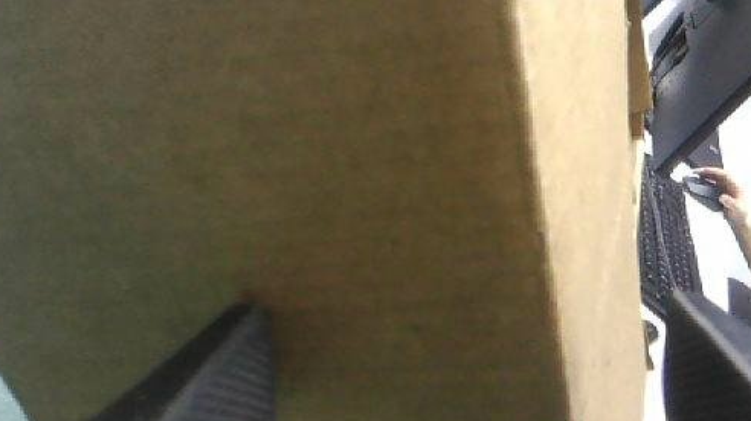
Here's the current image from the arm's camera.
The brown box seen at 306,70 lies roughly 2.1 inches from the fingertips.
